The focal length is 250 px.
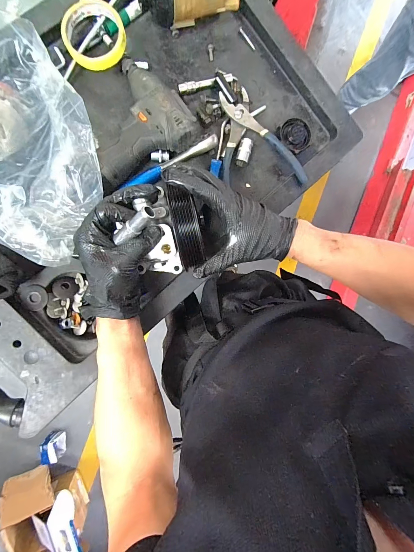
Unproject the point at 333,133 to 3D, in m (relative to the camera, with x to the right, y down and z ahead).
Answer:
(0.227, -0.257, 0.457)

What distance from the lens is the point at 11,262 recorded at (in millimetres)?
359

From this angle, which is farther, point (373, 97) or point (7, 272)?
point (373, 97)

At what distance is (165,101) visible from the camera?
14.29 inches

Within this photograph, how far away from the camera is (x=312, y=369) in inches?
9.10

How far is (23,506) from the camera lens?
113.6cm

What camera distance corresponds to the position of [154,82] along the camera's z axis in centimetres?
37.2

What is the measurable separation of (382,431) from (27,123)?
504 mm

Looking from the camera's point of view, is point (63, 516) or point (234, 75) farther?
point (63, 516)

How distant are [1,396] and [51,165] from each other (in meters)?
0.356

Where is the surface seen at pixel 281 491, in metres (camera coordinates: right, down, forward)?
(0.047, 0.136, 0.161)

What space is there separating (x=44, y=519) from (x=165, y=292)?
4.446 ft

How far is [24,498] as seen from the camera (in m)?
1.146

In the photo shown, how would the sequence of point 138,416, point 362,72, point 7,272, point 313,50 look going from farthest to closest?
point 313,50
point 362,72
point 7,272
point 138,416

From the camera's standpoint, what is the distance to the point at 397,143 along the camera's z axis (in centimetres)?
139.5

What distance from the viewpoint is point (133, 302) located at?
34.1 centimetres

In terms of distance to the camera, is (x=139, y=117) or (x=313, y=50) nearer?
(x=139, y=117)

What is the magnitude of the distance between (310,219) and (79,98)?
1.451 m

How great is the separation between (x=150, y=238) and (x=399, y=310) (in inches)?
12.72

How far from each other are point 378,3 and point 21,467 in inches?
128.59

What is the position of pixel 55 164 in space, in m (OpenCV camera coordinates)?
(-0.196, -0.145, 0.329)

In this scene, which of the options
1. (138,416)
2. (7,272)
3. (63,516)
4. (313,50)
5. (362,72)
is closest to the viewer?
(138,416)

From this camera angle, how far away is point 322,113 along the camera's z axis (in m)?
0.453
